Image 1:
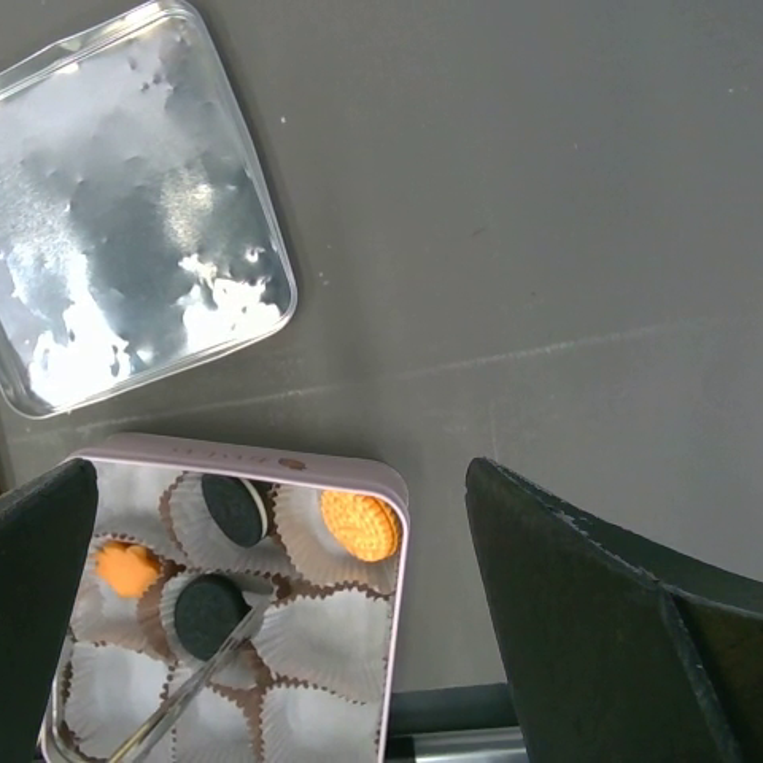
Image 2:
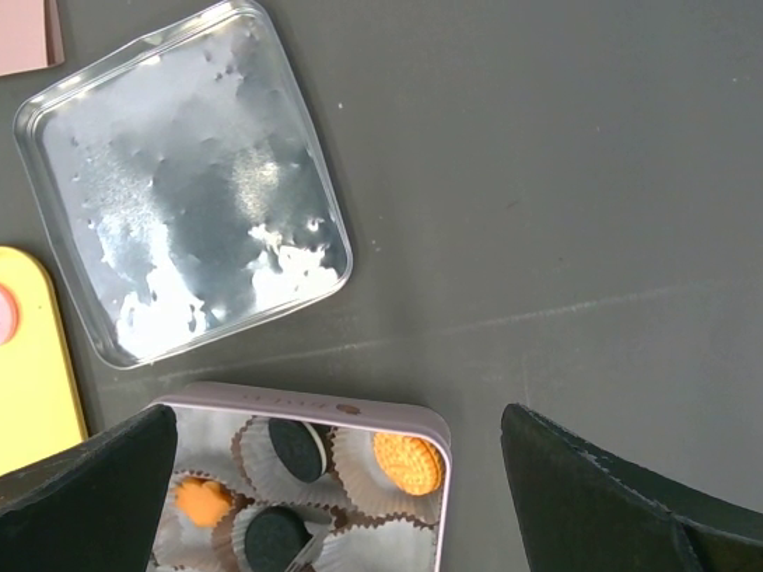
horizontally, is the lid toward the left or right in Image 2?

left

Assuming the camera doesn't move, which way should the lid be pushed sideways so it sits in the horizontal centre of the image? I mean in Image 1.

right

